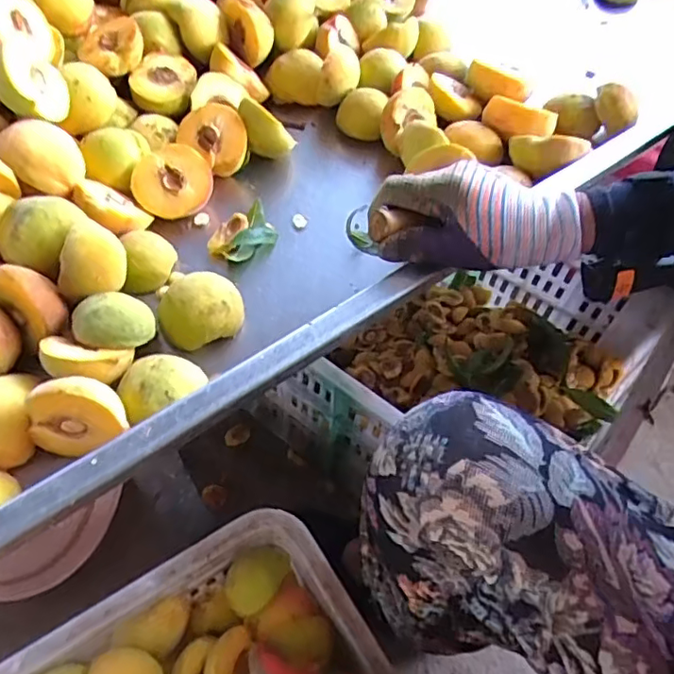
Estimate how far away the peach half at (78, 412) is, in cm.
37.6
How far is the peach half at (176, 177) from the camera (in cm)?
51.5
